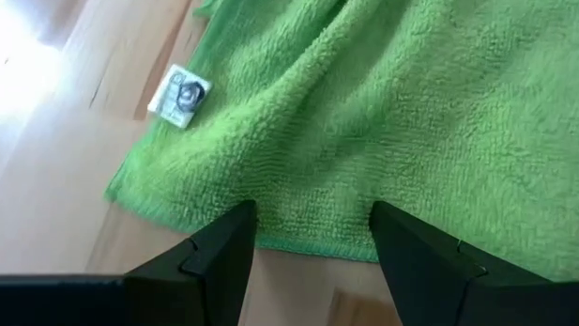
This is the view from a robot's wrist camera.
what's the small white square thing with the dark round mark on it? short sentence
It looks like a small tag or marker, but I can't tell exactly what it is.
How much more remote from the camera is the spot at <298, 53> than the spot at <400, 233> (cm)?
4.1
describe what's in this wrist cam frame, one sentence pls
A green towel lies rumpled on a wooden surface, with a small white square tag bearing a dark mark near its left edge and two black gripper fingers at the bottom.
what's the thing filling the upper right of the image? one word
Towel
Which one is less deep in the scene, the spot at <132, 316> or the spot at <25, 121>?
spot at <132, 316>
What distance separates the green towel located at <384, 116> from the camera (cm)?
12.2
